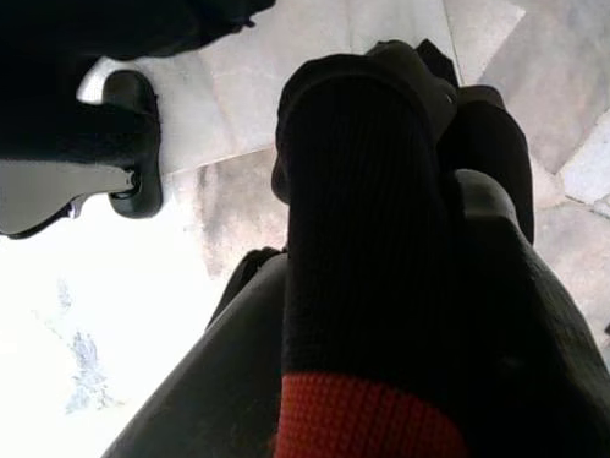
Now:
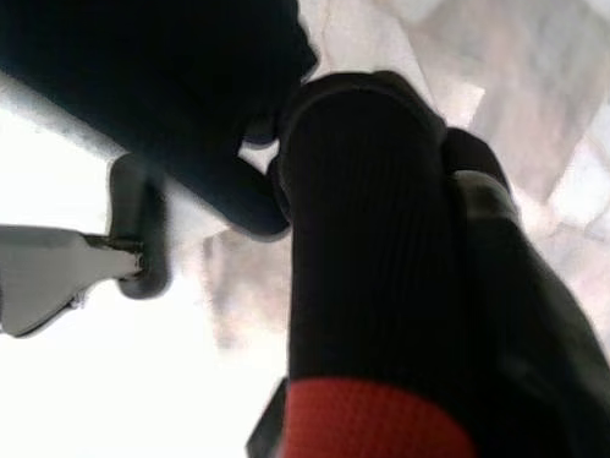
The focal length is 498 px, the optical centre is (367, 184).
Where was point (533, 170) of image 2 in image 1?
[550, 137]
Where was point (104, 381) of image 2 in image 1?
[98, 288]
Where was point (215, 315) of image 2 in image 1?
[205, 242]
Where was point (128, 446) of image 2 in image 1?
[120, 347]
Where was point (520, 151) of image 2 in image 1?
[539, 114]
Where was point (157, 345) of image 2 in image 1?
[148, 263]
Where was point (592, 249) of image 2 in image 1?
[595, 226]
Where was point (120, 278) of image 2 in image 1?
[112, 194]
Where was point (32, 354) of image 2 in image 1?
[30, 255]
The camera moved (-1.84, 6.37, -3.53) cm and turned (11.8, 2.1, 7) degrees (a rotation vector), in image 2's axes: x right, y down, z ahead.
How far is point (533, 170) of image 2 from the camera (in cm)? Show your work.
Same point in image 1: (550, 137)
Lens distortion: small
Without the rotation = (550, 137) rotated by (-11.8, -2.1, -7) degrees = (528, 219)
Shift in y = 219 − 170 = 49 px
Pixels from centre = 219 − 184 = 35 px
Depth = (focal length × move down − pixels from centre × move ahead) / shift = (498 × 6.37 − 35 × (-3.53)) / 49 = (3172.26 − (-123.55)) / 49 = 3295.81 / 49 = 67.3 cm
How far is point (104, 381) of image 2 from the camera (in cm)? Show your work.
Same point in image 1: (98, 288)
Lens distortion: small
Without the rotation = (98, 288) rotated by (-11.8, -2.1, -7) degrees = (75, 443)
Shift in y = 443 − 381 = 62 px
Pixels from centre = 443 − 184 = 259 px
Depth = (focal length × move down − pixels from centre × move ahead) / shift = (498 × 6.37 − 259 × (-3.53)) / 62 = (3172.26 − (-914.27)) / 62 = 4086.53 / 62 = 65.9 cm
